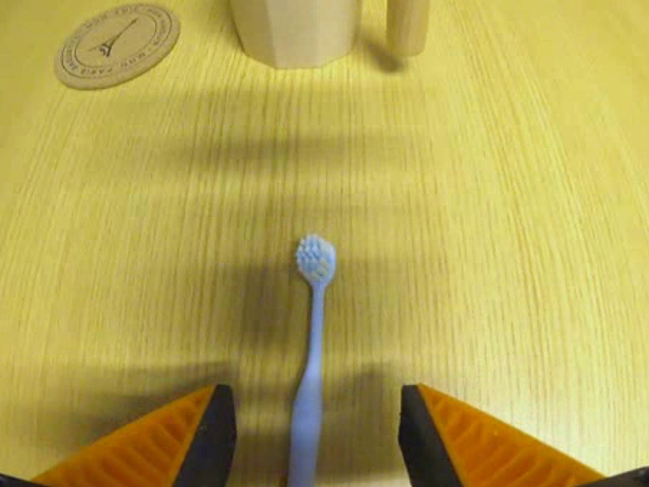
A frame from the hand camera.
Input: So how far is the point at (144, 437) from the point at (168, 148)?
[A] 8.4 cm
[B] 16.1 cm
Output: B
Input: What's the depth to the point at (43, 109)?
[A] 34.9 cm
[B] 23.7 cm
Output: B
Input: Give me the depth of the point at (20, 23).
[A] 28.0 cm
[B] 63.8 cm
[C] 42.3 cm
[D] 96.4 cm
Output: A
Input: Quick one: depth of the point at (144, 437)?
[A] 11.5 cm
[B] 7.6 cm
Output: A
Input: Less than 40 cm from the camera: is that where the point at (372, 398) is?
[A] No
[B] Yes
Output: B
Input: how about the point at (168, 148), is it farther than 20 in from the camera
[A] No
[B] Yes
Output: A
